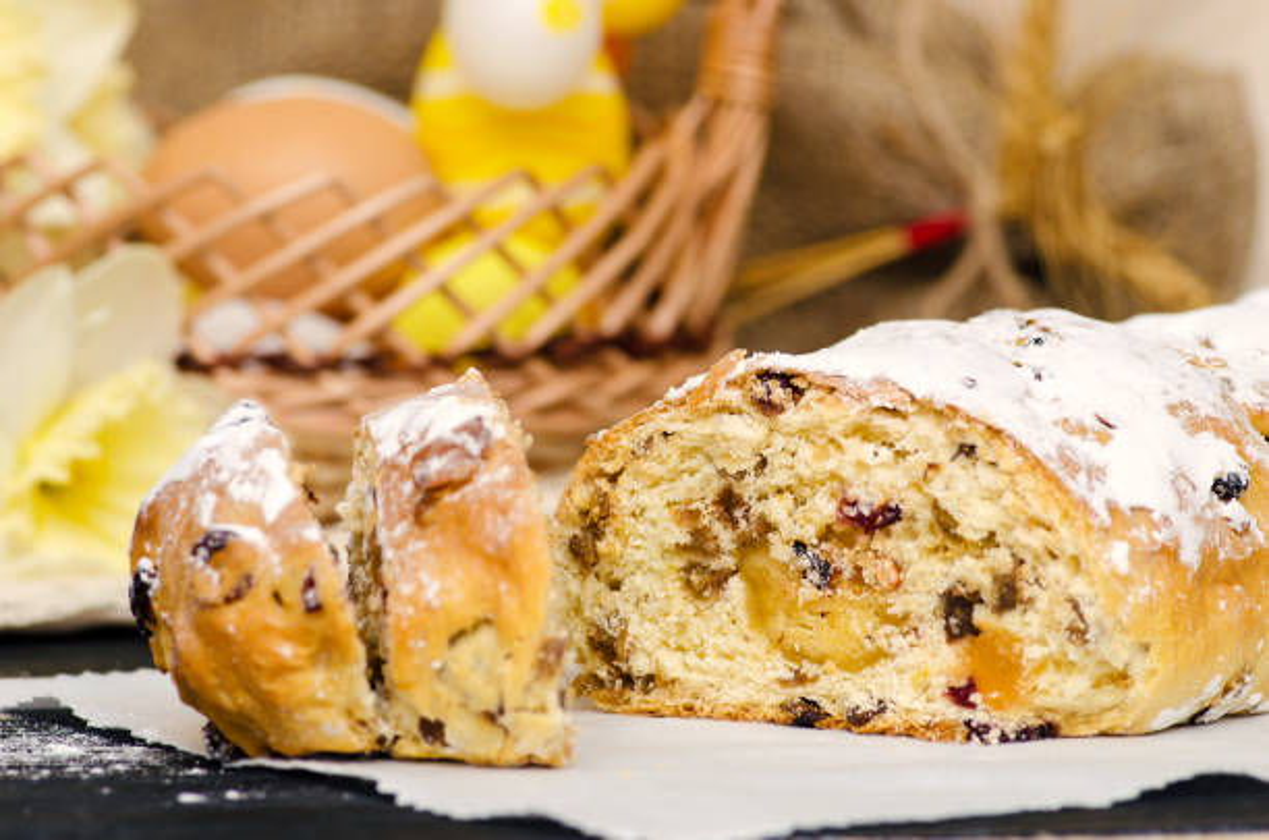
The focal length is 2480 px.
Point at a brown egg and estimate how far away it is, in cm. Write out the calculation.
Pixel: (280, 158)
Edges: (144, 220), (417, 146)
Span in pixels = sqrt((417 - 144)**2 + (220 - 146)**2) = 283 px
Actual span ~ 5.4 cm
Depth = focal length * actual span / span in pixels = 2480 * 5.4 / 283 = 47.3 cm
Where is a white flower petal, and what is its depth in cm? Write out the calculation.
Pixel: (125, 312)
Edges: (77, 388), (156, 249)
Span in pixels = sqrt((156 - 77)**2 + (388 - 249)**2) = 160 px
Actual span ~ 2.6 cm
Depth = focal length * actual span / span in pixels = 2480 * 2.6 / 160 = 40.3 cm
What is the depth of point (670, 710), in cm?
34.5
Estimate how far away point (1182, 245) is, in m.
0.535
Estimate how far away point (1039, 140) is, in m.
0.521
